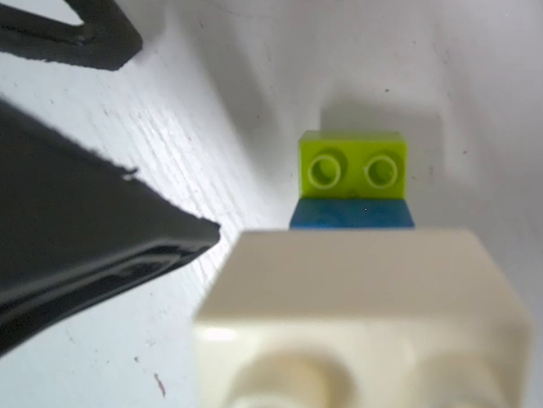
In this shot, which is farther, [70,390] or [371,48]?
[70,390]

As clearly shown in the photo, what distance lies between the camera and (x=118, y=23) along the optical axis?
0.407ft

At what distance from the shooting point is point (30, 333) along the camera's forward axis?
78 mm

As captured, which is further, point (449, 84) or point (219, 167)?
point (219, 167)

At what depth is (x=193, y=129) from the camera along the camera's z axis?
14.3 centimetres

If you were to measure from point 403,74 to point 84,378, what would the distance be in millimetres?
169

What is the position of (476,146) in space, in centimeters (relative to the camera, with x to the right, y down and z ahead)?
(7.5, -1.9, 12.5)

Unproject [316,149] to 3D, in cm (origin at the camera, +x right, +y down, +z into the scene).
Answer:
(1.4, -1.5, 11.2)

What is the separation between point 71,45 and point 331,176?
0.270 feet

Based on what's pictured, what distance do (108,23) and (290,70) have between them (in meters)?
0.06

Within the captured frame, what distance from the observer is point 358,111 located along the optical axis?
0.427ft

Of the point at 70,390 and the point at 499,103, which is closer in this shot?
the point at 499,103

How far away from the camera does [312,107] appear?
133 mm

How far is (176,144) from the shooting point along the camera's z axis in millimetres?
146

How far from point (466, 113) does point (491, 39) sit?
0.082ft

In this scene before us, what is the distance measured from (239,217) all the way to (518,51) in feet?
0.38

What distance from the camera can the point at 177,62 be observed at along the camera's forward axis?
0.14 meters

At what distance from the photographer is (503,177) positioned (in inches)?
4.93

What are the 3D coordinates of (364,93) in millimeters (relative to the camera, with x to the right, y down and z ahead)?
(34, -36, 128)

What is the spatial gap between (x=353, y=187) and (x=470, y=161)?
0.05 meters

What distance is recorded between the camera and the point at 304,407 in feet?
0.16
